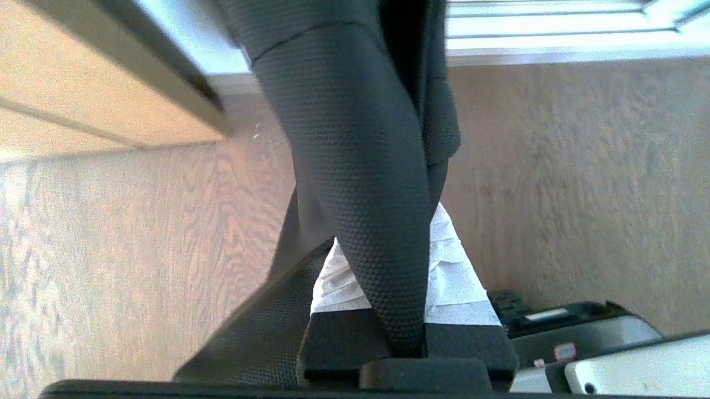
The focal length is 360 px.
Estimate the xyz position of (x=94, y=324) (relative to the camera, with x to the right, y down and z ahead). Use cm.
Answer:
(-50.7, 23.5, 68.8)

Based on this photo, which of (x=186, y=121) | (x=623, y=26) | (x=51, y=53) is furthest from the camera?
(x=623, y=26)

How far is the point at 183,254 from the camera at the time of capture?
69.8cm

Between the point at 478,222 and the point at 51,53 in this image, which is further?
the point at 478,222

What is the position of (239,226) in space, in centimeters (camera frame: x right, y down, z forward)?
(-22.9, 4.7, 70.9)

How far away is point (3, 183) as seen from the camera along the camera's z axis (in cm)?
65.6

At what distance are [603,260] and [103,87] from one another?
957 millimetres

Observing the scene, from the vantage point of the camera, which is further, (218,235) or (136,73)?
(218,235)

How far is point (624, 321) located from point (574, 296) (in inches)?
10.87

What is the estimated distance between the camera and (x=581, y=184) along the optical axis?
2.613 ft

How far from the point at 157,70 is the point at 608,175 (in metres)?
0.89

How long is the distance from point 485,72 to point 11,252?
100.3cm

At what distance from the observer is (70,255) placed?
67.6 cm

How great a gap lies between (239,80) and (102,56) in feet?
1.22

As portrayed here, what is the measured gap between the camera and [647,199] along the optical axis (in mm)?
814

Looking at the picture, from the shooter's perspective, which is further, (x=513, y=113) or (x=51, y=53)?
(x=513, y=113)

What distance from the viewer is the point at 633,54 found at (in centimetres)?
78.5

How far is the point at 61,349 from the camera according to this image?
2.248 ft

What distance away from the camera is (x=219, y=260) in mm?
706

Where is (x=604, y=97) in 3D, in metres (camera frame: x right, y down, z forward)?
(0.561, -0.240, 0.804)

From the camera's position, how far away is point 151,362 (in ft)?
2.30

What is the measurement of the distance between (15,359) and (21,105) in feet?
1.88

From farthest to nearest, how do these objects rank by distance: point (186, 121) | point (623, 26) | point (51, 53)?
point (623, 26), point (186, 121), point (51, 53)
